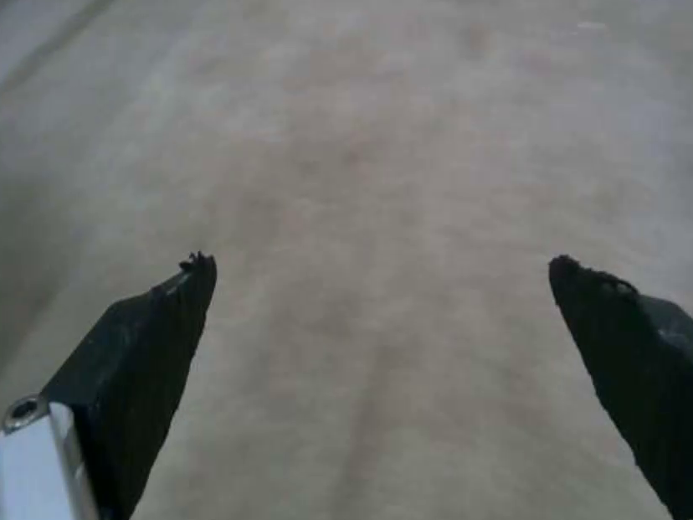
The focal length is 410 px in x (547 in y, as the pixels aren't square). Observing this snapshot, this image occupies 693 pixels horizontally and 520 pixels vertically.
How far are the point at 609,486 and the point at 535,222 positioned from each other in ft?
0.562

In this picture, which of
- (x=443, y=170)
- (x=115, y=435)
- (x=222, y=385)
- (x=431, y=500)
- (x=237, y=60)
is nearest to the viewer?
(x=115, y=435)

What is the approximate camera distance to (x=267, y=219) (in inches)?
15.29

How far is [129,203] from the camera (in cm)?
41.3

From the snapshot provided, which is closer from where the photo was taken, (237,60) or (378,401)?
(378,401)

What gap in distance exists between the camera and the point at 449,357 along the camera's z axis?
0.308 m

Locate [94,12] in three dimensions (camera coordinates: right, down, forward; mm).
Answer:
(-370, -273, 604)

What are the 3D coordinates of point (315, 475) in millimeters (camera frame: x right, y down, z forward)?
(-21, 110, 276)

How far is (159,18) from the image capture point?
1.908 ft

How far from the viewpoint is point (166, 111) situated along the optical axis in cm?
48.0

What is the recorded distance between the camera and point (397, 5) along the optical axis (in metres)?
0.551

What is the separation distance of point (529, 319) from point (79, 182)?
45.3cm

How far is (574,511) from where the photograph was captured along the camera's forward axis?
0.826 feet

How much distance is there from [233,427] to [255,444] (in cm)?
2.1

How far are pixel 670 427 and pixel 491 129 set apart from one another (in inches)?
14.84

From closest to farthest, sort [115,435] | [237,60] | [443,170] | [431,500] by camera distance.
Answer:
[115,435]
[431,500]
[443,170]
[237,60]

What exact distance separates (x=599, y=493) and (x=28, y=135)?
0.620 metres

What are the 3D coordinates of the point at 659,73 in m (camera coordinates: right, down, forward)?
(0.342, -0.153, 0.442)

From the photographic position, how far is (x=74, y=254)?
38.7 cm

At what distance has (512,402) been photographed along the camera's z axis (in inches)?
11.34

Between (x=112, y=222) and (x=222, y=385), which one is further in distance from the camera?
(x=112, y=222)

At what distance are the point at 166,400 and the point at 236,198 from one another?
1.063 ft

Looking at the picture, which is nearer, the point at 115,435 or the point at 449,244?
the point at 115,435
